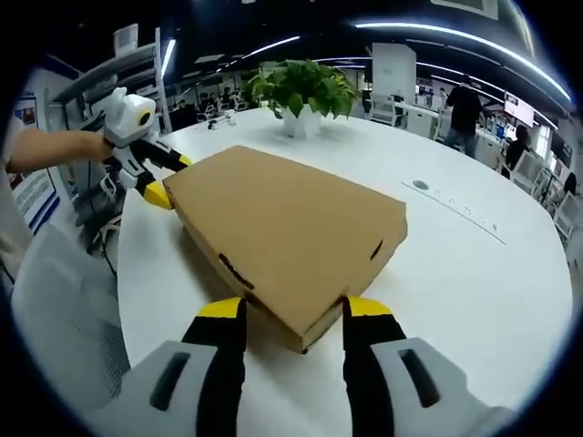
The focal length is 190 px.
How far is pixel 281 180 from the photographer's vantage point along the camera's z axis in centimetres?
20.0

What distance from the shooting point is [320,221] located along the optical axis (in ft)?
0.484

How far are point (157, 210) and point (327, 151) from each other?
0.474 m

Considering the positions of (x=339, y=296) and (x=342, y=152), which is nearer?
(x=339, y=296)

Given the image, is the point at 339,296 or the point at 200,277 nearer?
the point at 339,296

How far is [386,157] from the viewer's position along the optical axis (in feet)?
1.604

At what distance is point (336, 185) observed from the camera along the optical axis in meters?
0.189

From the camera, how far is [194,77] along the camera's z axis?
4.587 metres

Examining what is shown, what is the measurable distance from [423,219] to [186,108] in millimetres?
3122

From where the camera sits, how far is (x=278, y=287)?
105 mm

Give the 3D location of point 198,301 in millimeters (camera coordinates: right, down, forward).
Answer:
(-110, 102, 190)

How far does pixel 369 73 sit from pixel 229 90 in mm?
4517

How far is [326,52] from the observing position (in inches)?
168.44

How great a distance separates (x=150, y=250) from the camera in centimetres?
25.5

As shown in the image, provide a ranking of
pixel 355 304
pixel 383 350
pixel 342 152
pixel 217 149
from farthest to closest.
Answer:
1. pixel 217 149
2. pixel 342 152
3. pixel 355 304
4. pixel 383 350

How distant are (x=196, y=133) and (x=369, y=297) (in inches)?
47.03

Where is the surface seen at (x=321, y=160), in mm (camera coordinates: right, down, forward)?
(75, -141, 478)

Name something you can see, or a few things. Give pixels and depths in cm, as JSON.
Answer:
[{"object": "box", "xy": [291, 228], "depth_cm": 14.3}, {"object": "small round port", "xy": [421, 185], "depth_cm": 36.6}, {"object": "potted green plant", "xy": [301, 87], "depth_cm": 50.3}]
